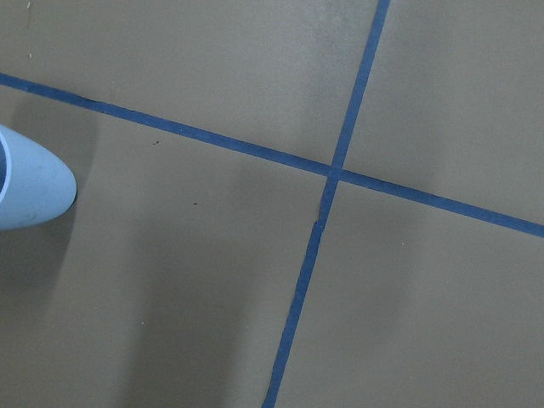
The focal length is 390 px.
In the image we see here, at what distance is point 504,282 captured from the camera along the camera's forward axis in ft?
1.101

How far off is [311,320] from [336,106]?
18.8 cm

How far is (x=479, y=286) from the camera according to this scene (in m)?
0.336

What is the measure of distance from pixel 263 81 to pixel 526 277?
0.284 m

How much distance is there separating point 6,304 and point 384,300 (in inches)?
12.98

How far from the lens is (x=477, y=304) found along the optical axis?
33.5 cm

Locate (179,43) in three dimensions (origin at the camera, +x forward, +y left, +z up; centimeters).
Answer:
(35.5, 8.4, 14.4)

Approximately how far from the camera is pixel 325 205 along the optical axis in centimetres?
34.3

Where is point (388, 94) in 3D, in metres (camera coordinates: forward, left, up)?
(0.348, -0.102, 0.096)

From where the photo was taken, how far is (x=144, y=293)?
342 mm

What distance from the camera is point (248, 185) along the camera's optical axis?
0.346 m

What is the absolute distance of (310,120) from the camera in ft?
1.141

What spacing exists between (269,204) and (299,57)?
135mm

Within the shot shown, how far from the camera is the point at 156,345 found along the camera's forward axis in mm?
339

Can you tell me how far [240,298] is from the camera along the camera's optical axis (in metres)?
0.340

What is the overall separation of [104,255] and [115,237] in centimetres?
1.8

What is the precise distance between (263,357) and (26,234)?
0.768 ft

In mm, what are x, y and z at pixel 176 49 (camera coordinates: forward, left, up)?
(355, 87, 138)
